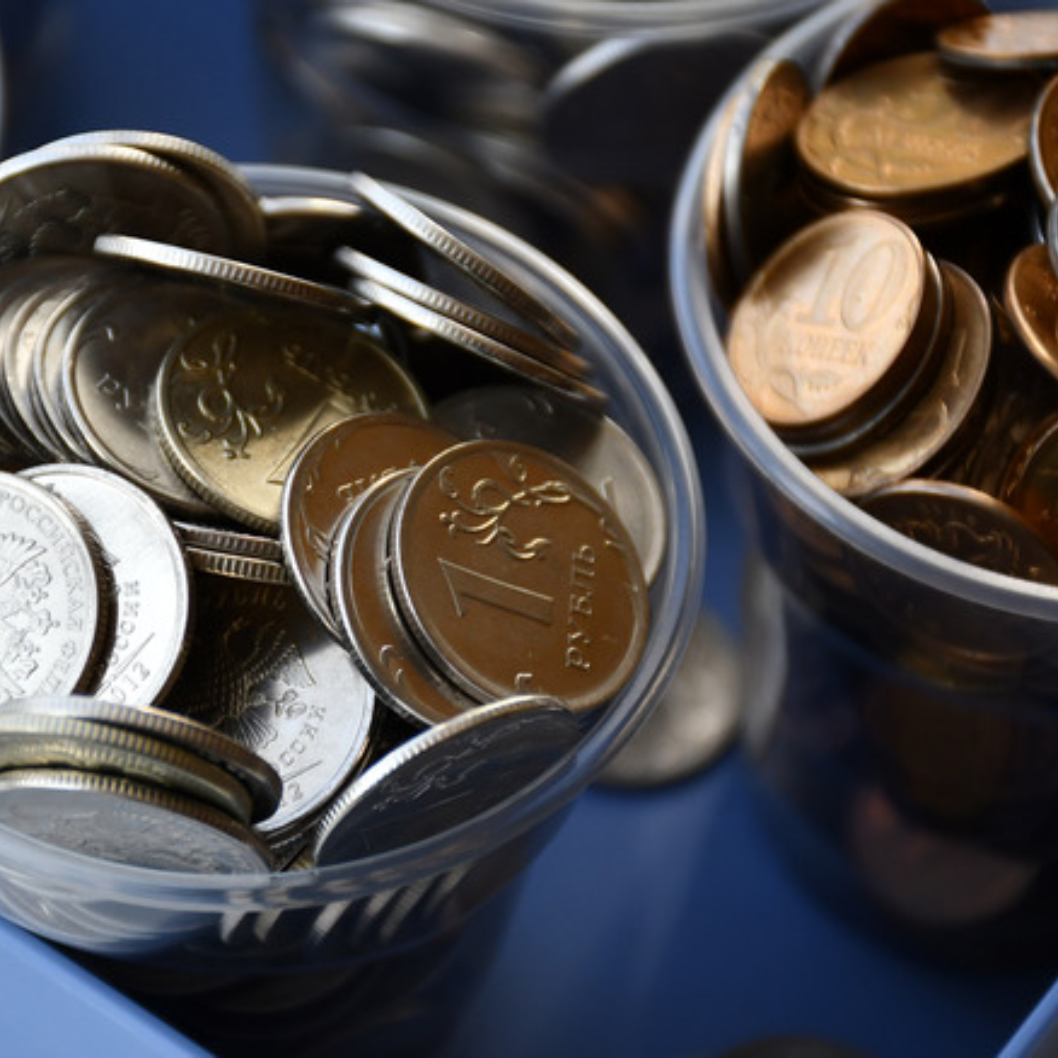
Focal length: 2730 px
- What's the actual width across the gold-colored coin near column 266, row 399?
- 0.019m.
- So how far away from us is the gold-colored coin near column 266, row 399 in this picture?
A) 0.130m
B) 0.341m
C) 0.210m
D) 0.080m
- C
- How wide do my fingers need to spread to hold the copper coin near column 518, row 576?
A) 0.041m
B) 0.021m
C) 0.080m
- B
